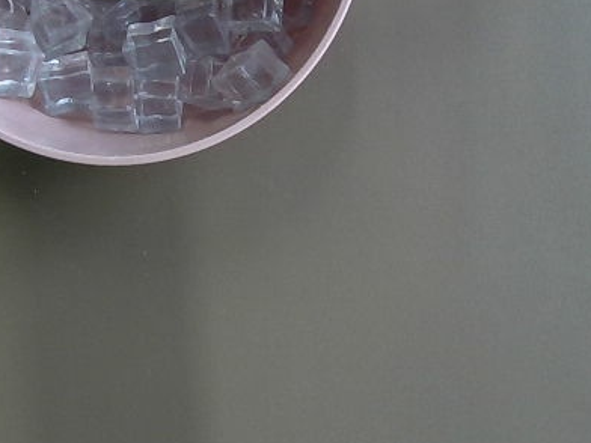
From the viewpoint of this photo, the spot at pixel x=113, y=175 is 366 mm away.
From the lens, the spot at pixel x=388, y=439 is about 378 mm away.
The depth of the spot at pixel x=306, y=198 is 368 mm.
